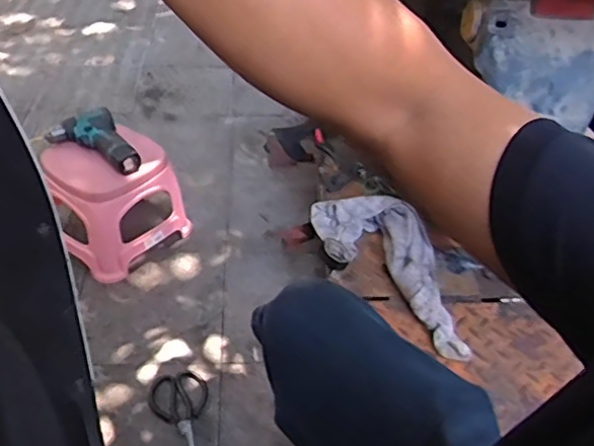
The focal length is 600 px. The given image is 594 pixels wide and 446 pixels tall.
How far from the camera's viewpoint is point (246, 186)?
155.4cm

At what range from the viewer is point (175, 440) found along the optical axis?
101.7cm

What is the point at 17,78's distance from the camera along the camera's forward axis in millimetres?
1815

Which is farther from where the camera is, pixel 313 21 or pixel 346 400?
pixel 346 400

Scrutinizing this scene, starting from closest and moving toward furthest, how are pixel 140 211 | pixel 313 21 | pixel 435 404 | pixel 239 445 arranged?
pixel 313 21 → pixel 435 404 → pixel 239 445 → pixel 140 211

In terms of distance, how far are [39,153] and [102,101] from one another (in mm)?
598

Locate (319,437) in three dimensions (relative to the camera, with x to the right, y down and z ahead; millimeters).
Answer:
(23, 219, 618)

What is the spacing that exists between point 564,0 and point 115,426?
0.945 meters

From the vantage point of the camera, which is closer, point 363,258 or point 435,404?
point 435,404

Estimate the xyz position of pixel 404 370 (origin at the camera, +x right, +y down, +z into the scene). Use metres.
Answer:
(0.109, 0.149, 0.611)

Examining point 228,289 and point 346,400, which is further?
point 228,289

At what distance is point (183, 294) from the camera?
124.8 cm

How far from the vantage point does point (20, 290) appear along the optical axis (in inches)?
22.73

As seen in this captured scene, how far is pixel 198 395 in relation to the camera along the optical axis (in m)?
1.078

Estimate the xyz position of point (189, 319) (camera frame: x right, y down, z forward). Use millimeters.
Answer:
(-216, 193, 1205)

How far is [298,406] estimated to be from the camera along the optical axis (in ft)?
2.065

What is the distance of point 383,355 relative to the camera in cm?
61.9

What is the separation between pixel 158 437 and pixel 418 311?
495mm

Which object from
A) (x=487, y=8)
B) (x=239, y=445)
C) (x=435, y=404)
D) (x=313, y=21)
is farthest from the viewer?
(x=239, y=445)

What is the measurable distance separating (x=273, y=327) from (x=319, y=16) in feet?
1.330

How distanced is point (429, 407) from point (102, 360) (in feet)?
2.387

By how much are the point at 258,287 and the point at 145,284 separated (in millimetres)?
237

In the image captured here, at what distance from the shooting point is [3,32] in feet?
6.711
